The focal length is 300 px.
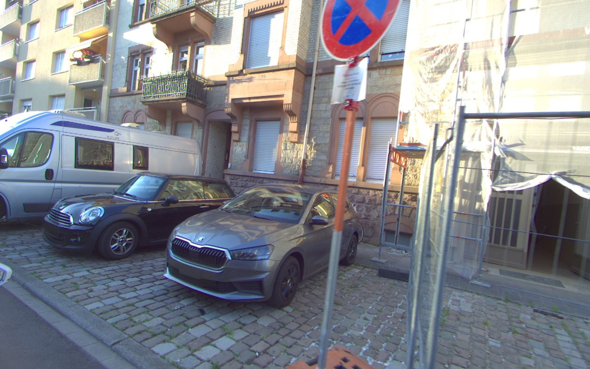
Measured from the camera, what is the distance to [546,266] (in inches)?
326

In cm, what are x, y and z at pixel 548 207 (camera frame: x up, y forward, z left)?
(-59, 1253, -1041)

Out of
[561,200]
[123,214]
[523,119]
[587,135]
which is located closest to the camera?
[523,119]

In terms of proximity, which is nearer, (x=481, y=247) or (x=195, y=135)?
(x=481, y=247)

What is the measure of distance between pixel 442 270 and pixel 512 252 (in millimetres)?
2664

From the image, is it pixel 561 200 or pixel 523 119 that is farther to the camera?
pixel 561 200

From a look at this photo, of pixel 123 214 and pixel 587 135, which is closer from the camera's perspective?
pixel 123 214

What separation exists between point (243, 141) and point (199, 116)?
8.09 feet

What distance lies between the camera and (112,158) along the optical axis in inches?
285

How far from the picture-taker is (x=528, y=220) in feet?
23.8

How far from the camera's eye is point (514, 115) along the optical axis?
1592mm

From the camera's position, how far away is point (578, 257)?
7.56 metres

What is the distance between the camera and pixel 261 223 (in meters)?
3.95

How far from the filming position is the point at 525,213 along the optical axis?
23.7ft

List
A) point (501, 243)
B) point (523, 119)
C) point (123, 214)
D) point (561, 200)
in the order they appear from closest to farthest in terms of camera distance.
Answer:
point (523, 119) < point (123, 214) < point (501, 243) < point (561, 200)

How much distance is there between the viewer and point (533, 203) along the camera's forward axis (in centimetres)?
714

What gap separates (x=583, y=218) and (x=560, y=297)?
12.1ft

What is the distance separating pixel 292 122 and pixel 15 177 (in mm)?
6886

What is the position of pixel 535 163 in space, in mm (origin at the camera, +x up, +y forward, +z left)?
(575, 6097, -4811)

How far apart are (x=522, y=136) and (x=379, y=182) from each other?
344cm

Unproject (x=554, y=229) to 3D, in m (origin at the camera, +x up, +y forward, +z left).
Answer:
(-1.28, 11.01, -9.37)

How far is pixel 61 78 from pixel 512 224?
24.5 meters

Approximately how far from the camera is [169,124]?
13.5 meters
